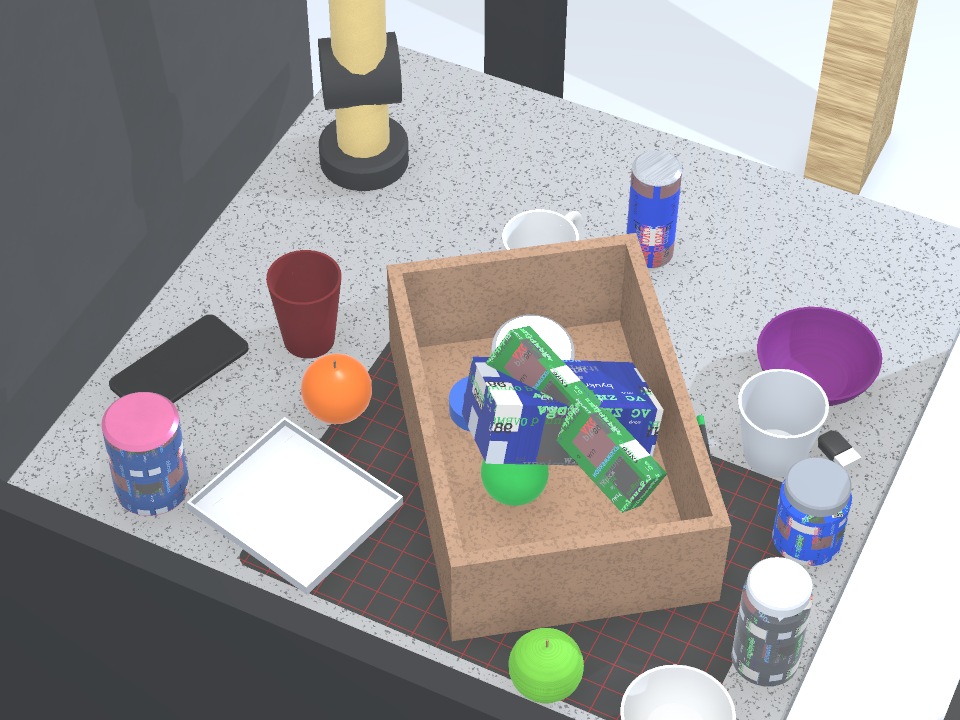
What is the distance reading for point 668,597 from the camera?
1.997 m

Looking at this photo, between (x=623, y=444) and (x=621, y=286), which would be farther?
(x=621, y=286)

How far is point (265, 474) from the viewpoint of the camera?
211.0 cm

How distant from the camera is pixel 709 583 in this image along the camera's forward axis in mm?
1991

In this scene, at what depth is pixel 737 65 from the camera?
382.7cm

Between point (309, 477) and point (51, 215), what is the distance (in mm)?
389

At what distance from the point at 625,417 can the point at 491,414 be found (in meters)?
0.132

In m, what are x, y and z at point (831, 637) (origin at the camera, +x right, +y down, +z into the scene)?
(0.504, 0.398, 3.019)

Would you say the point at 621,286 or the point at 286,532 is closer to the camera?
the point at 286,532

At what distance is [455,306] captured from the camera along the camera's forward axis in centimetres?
218.4

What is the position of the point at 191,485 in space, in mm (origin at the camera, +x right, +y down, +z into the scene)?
(-288, 125, 2105)

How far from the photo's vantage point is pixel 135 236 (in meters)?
2.373

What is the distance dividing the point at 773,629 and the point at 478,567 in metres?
0.269

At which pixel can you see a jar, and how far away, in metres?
(772, 621), 1.870 metres

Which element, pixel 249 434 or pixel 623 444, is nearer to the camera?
pixel 623 444

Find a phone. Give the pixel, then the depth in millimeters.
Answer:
(182,361), 2201 millimeters

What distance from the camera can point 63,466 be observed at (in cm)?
212.0

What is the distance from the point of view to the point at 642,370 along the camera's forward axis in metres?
2.165

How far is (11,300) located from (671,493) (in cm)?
70.3
